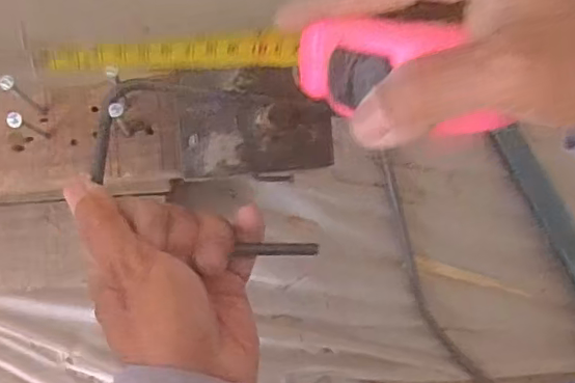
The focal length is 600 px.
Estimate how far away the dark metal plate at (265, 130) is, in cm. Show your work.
Edge pixels: (178, 123), (332, 123)
Real size ≈ 9.1 cm
Apparent size = 332 - 178 = 154 px
Distance from the camera = focal length × real size / apparent size = 600 × 9.1 / 154 = 35.5 cm
